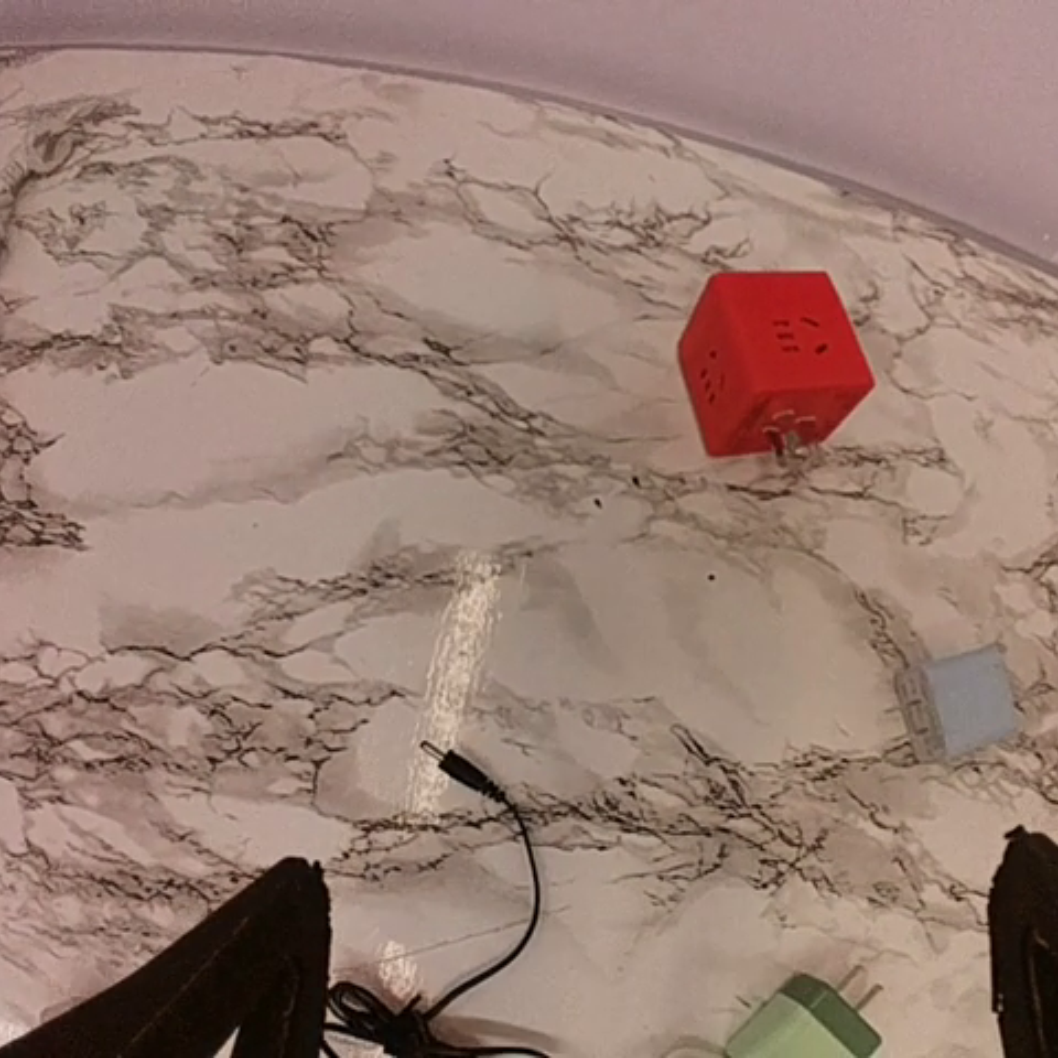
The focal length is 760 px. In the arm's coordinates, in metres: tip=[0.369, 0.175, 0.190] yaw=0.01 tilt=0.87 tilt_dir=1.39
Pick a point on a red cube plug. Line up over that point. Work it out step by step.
Red cube plug: at (776, 373)
Spot straight below the gripper: (535, 857)
Error right in the image ≈ 0.081 m
Error up in the image ≈ 0.177 m
Image right, in the arm's axes = (cos(yaw), sin(yaw)) = (cos(0.01), sin(0.01)) = (1.000, 0.010)
Image up, in the arm's axes = (-sin(yaw), cos(yaw)) = (-0.010, 1.000)
Move = error right × image right + error up × image up = 0.081 × (1.000, 0.010) + 0.177 × (-0.010, 1.000) = (0.079, 0.178) m
New position = tip + move = (0.369, 0.175) + (0.079, 0.178) = (0.448, 0.353) m
Distance to move = √(0.079² + 0.178²) = 0.195 m
Lined up before the move (within 0.02 m)? 0.195 ≥ 0.02, so no
